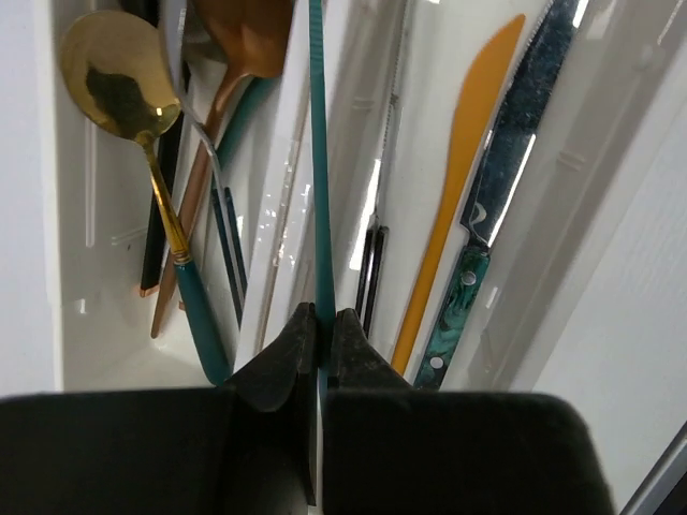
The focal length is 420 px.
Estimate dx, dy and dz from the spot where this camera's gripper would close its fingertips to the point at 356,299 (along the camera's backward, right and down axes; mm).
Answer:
(-44, 11, 1)

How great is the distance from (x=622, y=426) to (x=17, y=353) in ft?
1.220

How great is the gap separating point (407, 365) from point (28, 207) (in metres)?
0.232

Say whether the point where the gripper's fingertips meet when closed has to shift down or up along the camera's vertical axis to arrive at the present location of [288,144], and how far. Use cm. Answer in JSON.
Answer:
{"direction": "up", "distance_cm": 5.3}

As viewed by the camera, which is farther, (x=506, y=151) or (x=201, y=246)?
(x=201, y=246)

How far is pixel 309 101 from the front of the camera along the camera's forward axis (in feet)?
0.411

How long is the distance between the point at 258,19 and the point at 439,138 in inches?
3.17

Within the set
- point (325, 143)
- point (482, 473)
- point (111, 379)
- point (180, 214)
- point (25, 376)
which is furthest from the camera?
point (25, 376)

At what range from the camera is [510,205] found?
0.563 feet

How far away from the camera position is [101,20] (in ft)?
0.448

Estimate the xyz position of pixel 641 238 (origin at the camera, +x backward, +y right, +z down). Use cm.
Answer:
(-17.1, 12.1, -1.0)

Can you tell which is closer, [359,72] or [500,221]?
[359,72]

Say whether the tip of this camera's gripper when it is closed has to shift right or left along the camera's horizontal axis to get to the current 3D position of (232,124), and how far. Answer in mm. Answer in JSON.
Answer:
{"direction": "left", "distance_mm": 43}

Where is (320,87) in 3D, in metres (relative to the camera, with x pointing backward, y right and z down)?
(-0.118, -0.007, -0.050)

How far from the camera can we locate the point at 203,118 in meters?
0.165

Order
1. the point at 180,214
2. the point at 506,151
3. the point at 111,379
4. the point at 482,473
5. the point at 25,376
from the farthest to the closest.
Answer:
the point at 25,376 > the point at 111,379 > the point at 180,214 > the point at 506,151 > the point at 482,473

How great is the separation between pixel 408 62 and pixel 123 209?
0.141 meters

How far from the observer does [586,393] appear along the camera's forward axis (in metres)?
0.200

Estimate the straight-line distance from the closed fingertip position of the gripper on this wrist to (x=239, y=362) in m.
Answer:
0.043

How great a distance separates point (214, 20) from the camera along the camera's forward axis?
145 millimetres

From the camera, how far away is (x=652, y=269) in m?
0.174

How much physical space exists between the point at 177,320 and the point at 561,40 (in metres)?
0.223

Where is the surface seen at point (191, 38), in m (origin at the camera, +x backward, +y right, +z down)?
(-0.155, -0.058, -0.084)

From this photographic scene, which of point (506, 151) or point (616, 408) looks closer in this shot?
point (506, 151)

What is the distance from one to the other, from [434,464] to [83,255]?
192 millimetres

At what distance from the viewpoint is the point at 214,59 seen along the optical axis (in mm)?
157

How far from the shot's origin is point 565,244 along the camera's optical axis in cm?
13.1
